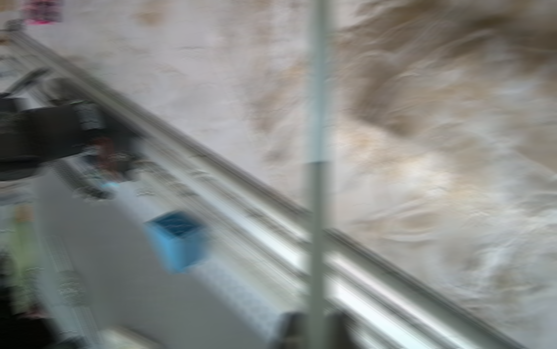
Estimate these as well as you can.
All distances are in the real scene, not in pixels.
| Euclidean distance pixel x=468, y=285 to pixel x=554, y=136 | 10.3 cm. |
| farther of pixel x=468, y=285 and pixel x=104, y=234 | Pixel x=104, y=234. |
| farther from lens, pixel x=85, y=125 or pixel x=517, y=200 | Pixel x=85, y=125. |
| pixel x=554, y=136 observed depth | 16.6 cm. |
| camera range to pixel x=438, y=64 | 19.3 cm. |
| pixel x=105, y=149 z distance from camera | 47.0 cm. |
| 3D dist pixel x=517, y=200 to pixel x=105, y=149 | 45.8 cm. |
